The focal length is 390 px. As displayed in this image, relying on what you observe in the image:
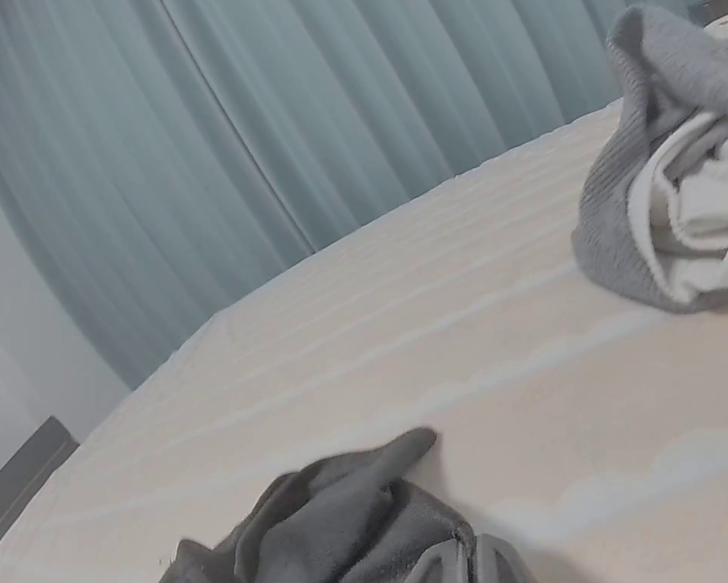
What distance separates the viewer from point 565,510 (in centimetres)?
8.8

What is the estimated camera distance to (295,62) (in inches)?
51.06

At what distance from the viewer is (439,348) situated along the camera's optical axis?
0.221 m

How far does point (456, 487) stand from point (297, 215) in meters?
1.476

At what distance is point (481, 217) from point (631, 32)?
0.997ft

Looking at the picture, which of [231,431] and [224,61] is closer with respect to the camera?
[231,431]

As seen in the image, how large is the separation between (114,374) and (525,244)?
2726 mm

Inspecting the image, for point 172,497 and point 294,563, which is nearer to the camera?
point 294,563

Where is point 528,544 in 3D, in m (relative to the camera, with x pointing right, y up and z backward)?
(0.042, -0.069, -0.088)

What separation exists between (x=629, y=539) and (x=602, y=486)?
1.9cm

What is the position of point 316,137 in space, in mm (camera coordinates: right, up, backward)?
(-180, 538, -1383)

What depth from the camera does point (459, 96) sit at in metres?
1.179

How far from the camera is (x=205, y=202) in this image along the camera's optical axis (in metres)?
1.636

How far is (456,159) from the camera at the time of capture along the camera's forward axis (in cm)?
125.9

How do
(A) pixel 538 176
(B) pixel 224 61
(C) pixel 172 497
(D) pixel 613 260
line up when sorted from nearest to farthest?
(D) pixel 613 260, (C) pixel 172 497, (A) pixel 538 176, (B) pixel 224 61

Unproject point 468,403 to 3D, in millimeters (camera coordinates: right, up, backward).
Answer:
(44, -48, -160)

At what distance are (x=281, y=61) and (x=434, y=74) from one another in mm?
538

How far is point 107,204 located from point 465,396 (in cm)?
210.2

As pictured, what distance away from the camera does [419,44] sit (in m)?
1.153

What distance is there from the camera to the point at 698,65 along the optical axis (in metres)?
0.108

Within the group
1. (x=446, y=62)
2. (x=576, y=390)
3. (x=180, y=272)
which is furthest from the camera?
(x=180, y=272)

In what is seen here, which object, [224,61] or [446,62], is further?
[224,61]

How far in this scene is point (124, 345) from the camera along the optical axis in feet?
7.216
